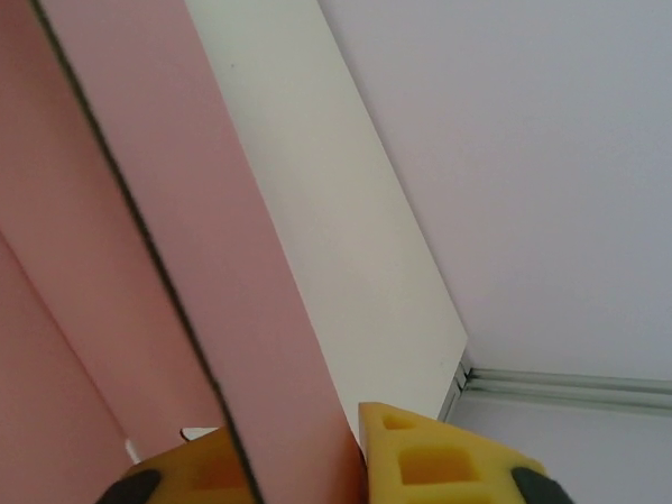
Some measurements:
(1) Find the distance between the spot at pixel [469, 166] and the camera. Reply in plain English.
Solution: The distance between the lens and the spot at pixel [469, 166] is 0.543 m.
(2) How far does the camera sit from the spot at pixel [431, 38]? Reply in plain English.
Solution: In camera coordinates, the spot at pixel [431, 38] has a depth of 0.475 m.
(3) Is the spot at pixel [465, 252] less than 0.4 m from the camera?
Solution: No.
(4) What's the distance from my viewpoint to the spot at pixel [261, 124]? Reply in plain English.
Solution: The depth of the spot at pixel [261, 124] is 0.415 m.
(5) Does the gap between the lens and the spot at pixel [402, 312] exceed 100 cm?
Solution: No.
